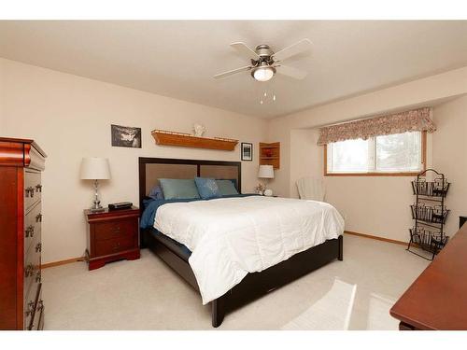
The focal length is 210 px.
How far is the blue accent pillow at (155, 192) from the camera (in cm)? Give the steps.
Endpoints: (147, 196), (163, 196)
Actual span ≈ 24.0 cm
Apparent span = 163 - 147 = 16 px
Distance from the camera = focal length * actual span / apparent span = 210 * 24.0 / 16 = 315.0 cm
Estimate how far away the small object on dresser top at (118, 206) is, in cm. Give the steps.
Endpoints: (107, 207), (132, 204)
Actual span ≈ 33.3 cm
Apparent span = sqrt((132 - 107)^2 + (207 - 204)^2) = 25 px
Distance from the camera = focal length * actual span / apparent span = 210 * 33.3 / 25 = 279.7 cm
